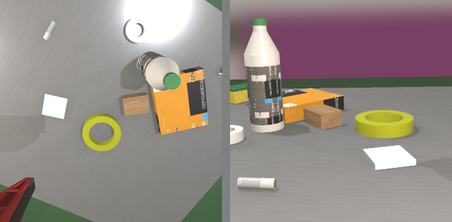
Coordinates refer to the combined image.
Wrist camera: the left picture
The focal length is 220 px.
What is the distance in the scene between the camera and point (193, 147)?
2.279 feet

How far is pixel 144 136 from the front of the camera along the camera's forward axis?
26.62 inches

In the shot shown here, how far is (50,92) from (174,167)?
46.2 centimetres

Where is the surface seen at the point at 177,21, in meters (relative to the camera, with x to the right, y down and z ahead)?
(0.174, -0.231, 0.563)

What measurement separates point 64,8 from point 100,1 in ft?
0.305

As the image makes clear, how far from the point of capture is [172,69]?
0.420m

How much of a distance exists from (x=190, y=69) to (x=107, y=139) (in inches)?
12.53

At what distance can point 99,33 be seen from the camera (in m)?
0.568

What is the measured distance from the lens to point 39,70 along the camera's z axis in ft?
1.957

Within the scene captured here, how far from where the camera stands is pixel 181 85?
58.5cm

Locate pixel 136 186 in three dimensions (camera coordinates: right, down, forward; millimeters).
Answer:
(86, 259, 743)

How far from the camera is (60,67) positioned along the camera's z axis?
1.953 feet

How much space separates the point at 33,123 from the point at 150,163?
1.270ft

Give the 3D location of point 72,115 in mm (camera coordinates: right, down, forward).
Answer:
(-113, 12, 645)

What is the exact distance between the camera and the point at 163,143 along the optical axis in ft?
2.253

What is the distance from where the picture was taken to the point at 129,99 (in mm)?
600

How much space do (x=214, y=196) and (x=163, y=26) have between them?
1458 millimetres
